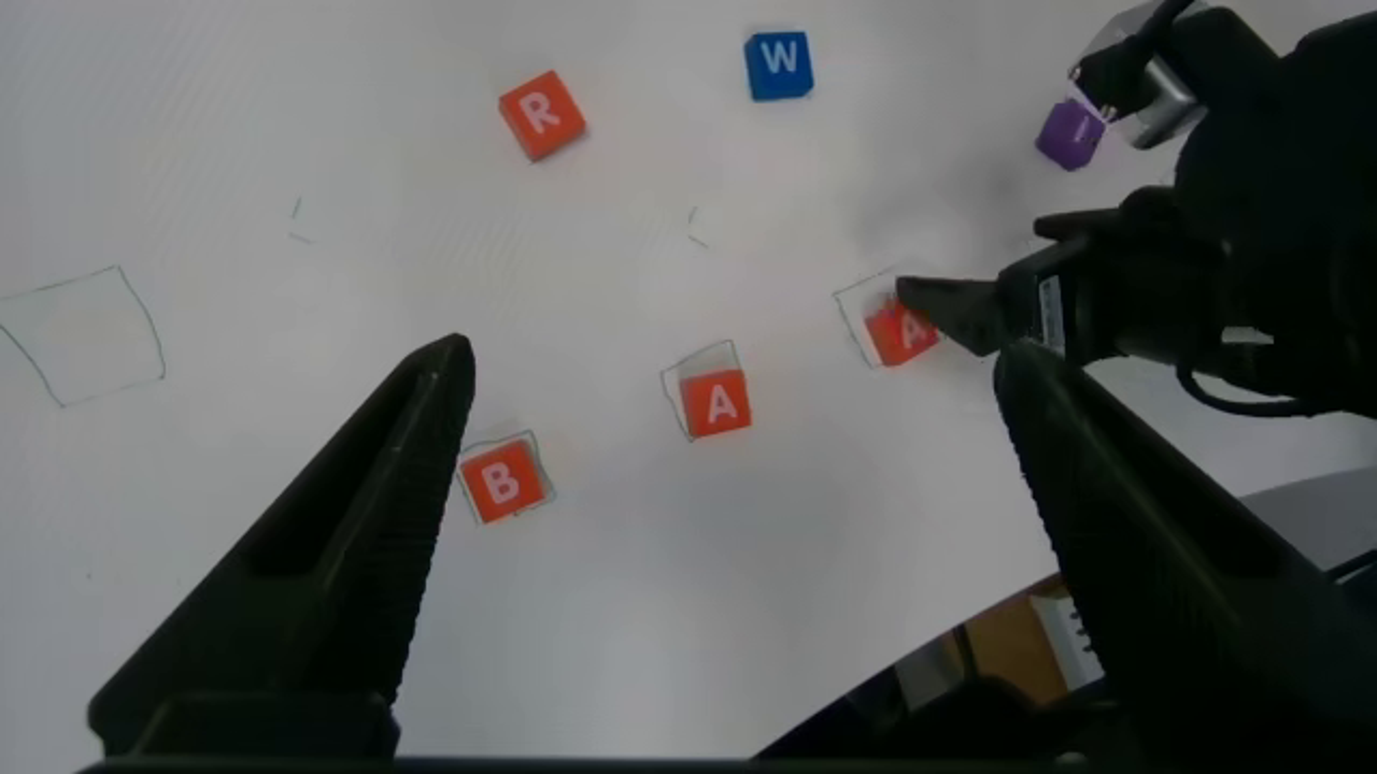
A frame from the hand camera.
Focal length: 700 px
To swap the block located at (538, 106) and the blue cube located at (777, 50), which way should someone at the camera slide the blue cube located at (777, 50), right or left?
left
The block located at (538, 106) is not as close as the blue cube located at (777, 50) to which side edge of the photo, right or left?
right
